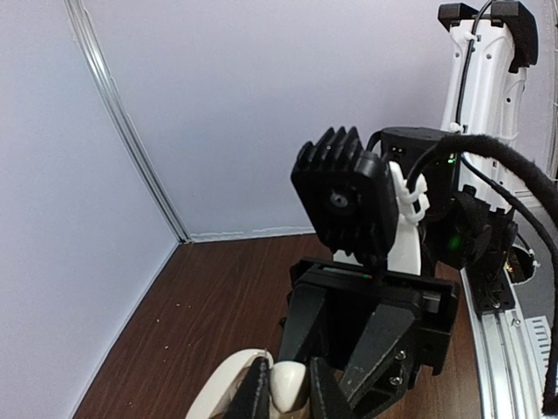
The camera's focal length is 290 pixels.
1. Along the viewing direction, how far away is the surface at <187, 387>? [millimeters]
Estimated at 425mm.
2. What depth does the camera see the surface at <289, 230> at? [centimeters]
Approximately 73.1cm.
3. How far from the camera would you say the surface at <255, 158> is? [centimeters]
Roughly 66.9cm from the viewpoint.
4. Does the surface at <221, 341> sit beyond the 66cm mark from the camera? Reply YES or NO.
NO
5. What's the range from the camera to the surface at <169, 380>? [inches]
I'd estimate 17.5in.
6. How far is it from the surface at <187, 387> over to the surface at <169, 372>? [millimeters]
I'd say 59mm.
